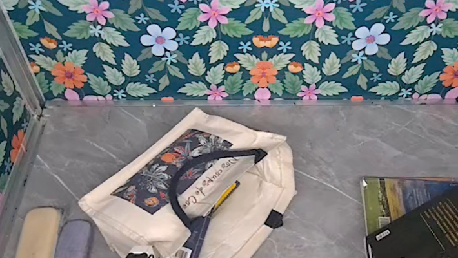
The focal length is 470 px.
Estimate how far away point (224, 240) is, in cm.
96.5
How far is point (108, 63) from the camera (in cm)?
116.4
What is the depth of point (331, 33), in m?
1.105
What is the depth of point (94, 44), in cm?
112.4
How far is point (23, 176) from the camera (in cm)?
110.8
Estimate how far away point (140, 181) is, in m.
0.916
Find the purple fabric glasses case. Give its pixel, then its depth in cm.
(73, 240), 94.7 cm
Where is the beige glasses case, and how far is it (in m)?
(33, 256), 0.913 m
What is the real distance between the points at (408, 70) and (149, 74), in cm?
65.3
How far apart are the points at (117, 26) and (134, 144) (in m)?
0.279
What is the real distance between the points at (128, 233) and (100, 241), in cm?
18.5
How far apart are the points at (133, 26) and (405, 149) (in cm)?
70.2
